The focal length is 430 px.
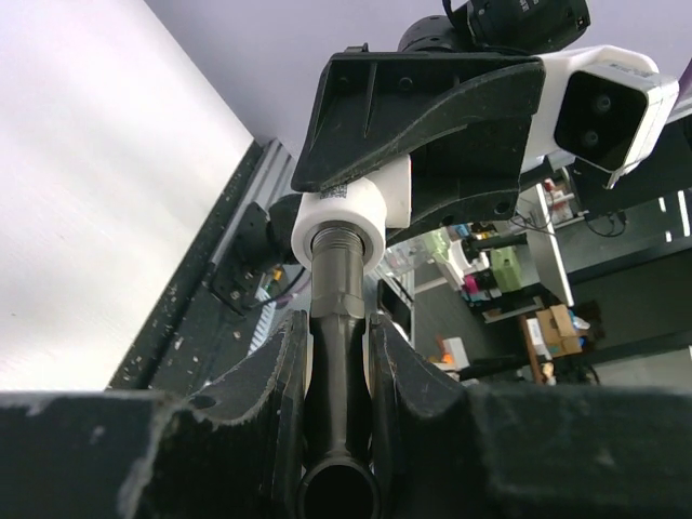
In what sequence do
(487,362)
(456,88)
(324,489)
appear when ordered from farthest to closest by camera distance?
1. (487,362)
2. (456,88)
3. (324,489)

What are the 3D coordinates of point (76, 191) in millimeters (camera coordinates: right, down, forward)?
(-281, -73, 436)

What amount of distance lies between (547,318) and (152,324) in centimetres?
302.7

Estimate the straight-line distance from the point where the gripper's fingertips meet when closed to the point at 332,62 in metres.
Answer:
0.124

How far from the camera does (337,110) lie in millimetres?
196

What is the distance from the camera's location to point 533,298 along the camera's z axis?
459.3 centimetres

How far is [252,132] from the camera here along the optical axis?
2.717 feet

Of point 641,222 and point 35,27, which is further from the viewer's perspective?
point 641,222

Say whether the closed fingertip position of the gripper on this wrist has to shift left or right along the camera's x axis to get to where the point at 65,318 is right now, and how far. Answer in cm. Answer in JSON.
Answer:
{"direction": "left", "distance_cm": 25.5}

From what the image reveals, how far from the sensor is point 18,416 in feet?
0.105

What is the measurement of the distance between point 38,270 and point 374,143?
0.358 m

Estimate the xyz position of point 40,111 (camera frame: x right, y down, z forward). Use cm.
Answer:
(-31.6, -15.4, 43.2)

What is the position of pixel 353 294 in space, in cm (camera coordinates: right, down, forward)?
(0.2, 1.1, 14.4)

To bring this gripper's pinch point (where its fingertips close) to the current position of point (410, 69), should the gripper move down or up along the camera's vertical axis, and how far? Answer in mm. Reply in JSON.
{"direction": "up", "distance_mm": 108}

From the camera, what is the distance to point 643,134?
198 millimetres

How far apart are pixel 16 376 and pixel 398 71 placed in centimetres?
37.0

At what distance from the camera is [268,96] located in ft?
2.539

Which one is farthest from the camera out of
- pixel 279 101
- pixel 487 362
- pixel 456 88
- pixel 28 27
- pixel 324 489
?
pixel 487 362

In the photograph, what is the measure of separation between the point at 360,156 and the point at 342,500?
0.122m

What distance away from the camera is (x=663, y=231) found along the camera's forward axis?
3.884 m

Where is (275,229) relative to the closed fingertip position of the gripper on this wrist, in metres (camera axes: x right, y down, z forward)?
(-0.092, -0.061, 0.416)

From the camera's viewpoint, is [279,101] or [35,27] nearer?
[35,27]

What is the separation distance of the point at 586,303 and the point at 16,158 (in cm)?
454.0

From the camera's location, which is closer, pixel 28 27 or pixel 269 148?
pixel 28 27

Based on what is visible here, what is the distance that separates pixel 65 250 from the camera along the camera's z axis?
0.406 meters

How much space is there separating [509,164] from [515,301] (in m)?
4.857

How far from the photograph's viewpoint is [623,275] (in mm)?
3953
